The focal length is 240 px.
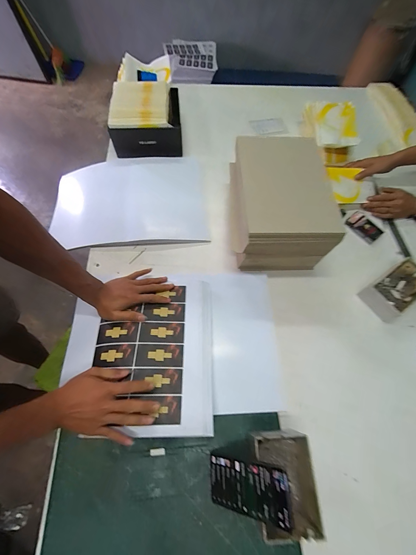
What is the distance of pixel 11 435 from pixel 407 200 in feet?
3.384

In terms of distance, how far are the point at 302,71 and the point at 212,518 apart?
9.105 feet

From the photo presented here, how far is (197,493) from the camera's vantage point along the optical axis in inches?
17.65

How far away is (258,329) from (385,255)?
44.5 centimetres

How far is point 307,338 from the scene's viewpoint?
1.911 ft

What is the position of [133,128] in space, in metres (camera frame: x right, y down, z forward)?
(-0.237, -0.473, 0.751)

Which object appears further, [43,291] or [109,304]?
[43,291]

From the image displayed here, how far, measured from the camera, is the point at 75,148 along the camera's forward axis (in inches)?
79.07

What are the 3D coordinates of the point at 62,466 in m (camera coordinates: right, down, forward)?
(-0.278, 0.361, 0.451)

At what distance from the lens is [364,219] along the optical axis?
0.713 meters

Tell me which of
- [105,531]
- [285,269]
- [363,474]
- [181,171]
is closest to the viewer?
[105,531]

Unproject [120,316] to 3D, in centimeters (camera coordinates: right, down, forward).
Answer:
(-18.8, 8.4, 50.6)

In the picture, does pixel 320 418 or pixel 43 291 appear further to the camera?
pixel 43 291

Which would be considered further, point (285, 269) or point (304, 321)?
point (285, 269)

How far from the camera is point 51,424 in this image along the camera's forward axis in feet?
1.173

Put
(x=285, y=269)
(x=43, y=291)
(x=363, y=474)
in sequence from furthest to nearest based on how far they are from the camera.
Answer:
(x=43, y=291)
(x=285, y=269)
(x=363, y=474)

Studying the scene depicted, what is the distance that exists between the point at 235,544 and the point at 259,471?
0.163 m

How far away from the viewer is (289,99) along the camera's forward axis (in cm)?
90.9

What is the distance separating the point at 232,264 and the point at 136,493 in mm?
531

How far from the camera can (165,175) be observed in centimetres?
81.3

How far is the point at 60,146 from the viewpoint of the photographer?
1.976 meters

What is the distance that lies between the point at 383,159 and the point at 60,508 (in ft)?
3.716

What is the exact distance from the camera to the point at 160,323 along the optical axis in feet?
1.727
